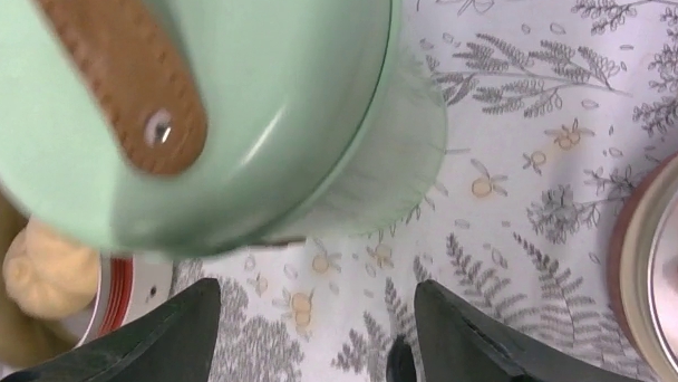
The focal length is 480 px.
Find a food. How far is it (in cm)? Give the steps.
Position in the image: (47, 302)
Edge pixels: (6, 254), (72, 314)
Span in pixels = √((72 - 6)² + (314 - 254)²) = 89 px
Physical span ≈ 4.9 cm
Distance from the camera = focal length · physical span / span in pixels = 480 · 4.9 / 89 = 26.4 cm
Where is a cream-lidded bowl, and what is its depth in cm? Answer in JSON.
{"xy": [23, 338], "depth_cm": 27.6}
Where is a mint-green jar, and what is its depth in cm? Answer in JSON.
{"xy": [316, 165], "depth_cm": 9.8}
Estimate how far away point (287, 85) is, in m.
0.088
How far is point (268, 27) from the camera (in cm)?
8.9
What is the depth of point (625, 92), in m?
0.205
